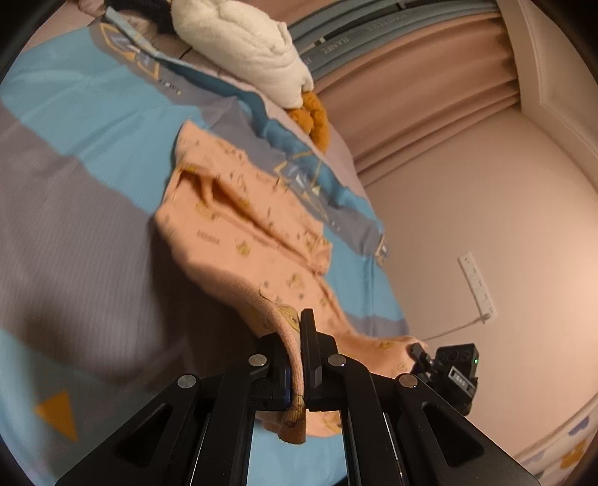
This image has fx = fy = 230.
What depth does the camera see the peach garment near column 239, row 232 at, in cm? approximately 29.5 cm
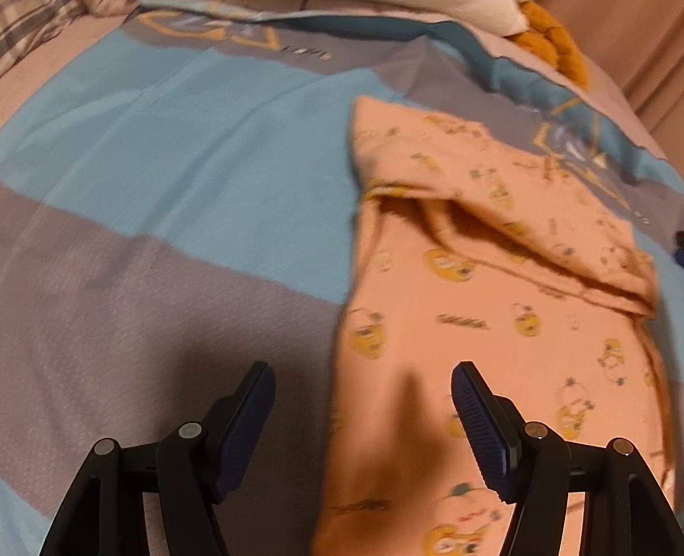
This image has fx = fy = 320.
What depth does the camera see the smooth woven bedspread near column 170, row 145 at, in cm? approximately 18.7 cm
